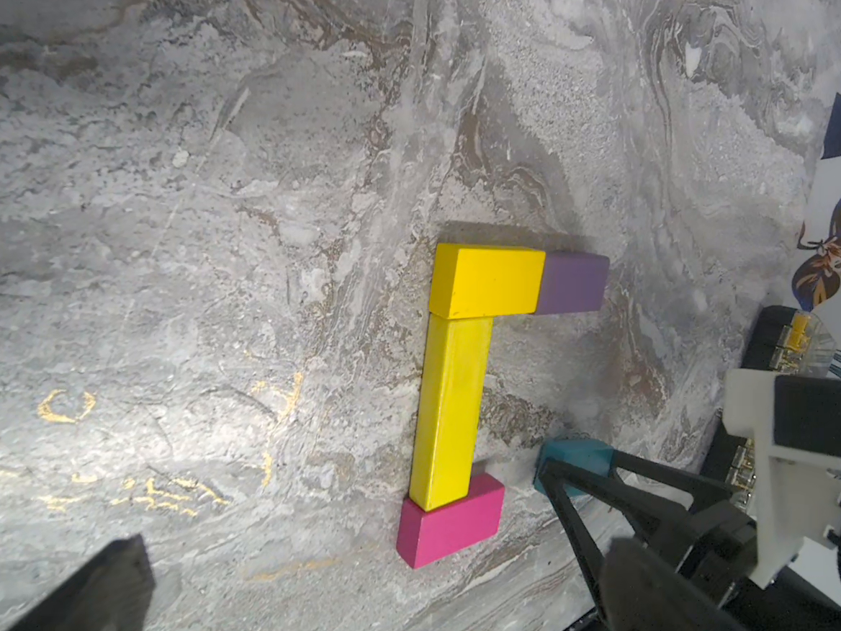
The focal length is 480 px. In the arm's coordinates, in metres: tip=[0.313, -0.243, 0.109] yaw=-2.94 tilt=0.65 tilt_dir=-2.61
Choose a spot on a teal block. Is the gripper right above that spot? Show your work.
Teal block: pixel (580, 452)
Spot straight below the gripper: (216, 386)
Gap right in the picture ≈ 0.212 m
Gap up in the picture ≈ -0.093 m
Picture right, in the arm's axes = (cos(yaw), sin(yaw)) = (cos(-2.94), sin(-2.94)) = (-0.980, -0.200)
Picture up, in the arm's axes = (-sin(yaw), cos(yaw)) = (0.200, -0.980)
Move = gap right * picture right + gap up * picture up = 0.212 * (-0.980, -0.200) + (-0.093) * (0.200, -0.980) = (-0.226, 0.049) m
Goal = tip + move = (0.313, -0.243) + (-0.226, 0.049) = (0.087, -0.194) m
Distance to move = sqrt((-0.226)^2 + 0.049^2) = 0.231 m
Lined up (within 0.02 m)? 0.231 >= 0.02, so no
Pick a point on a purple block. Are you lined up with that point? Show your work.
Purple block: pixel (575, 271)
Spot straight below the gripper: (216, 386)
Gap right in the picture ≈ 0.186 m
Gap up in the picture ≈ 0.017 m
Picture right, in the arm's axes = (cos(yaw), sin(yaw)) = (cos(-2.94), sin(-2.94)) = (-0.980, -0.200)
Picture up, in the arm's axes = (-sin(yaw), cos(yaw)) = (0.200, -0.980)
Move = gap right * picture right + gap up * picture up = 0.186 * (-0.980, -0.200) + 0.017 * (0.200, -0.980) = (-0.179, -0.054) m
Goal = tip + move = (0.313, -0.243) + (-0.179, -0.054) = (0.134, -0.297) m
Distance to move = sqrt((-0.179)^2 + (-0.054)^2) = 0.187 m
Lined up (within 0.02 m)? 0.187 >= 0.02, so no
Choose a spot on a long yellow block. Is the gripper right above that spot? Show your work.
Long yellow block: pixel (460, 341)
Spot straight below the gripper: (216, 386)
Gap right in the picture ≈ 0.105 m
Gap up in the picture ≈ -0.002 m
Picture right, in the arm's axes = (cos(yaw), sin(yaw)) = (cos(-2.94), sin(-2.94)) = (-0.980, -0.200)
Picture up, in the arm's axes = (-sin(yaw), cos(yaw)) = (0.200, -0.980)
Move = gap right * picture right + gap up * picture up = 0.105 * (-0.980, -0.200) + (-0.002) * (0.200, -0.980) = (-0.103, -0.019) m
Goal = tip + move = (0.313, -0.243) + (-0.103, -0.019) = (0.210, -0.262) m
Distance to move = sqrt((-0.103)^2 + (-0.019)^2) = 0.105 m
Lined up (within 0.02 m)? 0.105 >= 0.02, so no
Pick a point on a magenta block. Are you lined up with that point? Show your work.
Magenta block: pixel (436, 532)
Spot straight below the gripper: (216, 386)
Gap right in the picture ≈ 0.094 m
Gap up in the picture ≈ -0.094 m
Picture right, in the arm's axes = (cos(yaw), sin(yaw)) = (cos(-2.94), sin(-2.94)) = (-0.980, -0.200)
Picture up, in the arm's axes = (-sin(yaw), cos(yaw)) = (0.200, -0.980)
Move = gap right * picture right + gap up * picture up = 0.094 * (-0.980, -0.200) + (-0.094) * (0.200, -0.980) = (-0.111, 0.073) m
Goal = tip + move = (0.313, -0.243) + (-0.111, 0.073) = (0.202, -0.170) m
Distance to move = sqrt((-0.111)^2 + 0.073^2) = 0.133 m
Lined up (within 0.02 m)? 0.133 >= 0.02, so no
